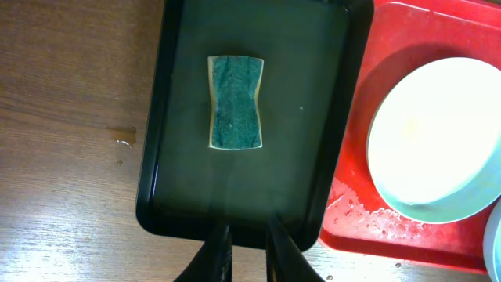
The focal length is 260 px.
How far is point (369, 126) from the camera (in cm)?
27.8
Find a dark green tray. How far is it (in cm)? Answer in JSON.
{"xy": [206, 185], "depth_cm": 28.4}
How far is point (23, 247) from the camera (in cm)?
28.1
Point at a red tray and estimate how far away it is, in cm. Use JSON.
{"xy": [425, 30], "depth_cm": 28.2}
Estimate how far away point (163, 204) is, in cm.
28.3
